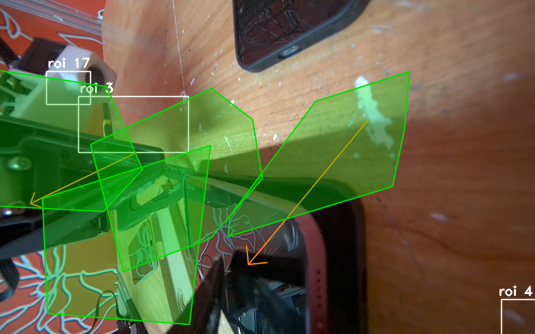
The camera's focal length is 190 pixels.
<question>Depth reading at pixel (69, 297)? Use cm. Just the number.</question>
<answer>54</answer>
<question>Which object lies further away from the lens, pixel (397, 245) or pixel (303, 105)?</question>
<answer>pixel (303, 105)</answer>
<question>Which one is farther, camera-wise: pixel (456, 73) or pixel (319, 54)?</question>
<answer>pixel (319, 54)</answer>
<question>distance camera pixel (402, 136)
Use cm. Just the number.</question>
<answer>7</answer>
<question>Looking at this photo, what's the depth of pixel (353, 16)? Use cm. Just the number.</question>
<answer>7</answer>
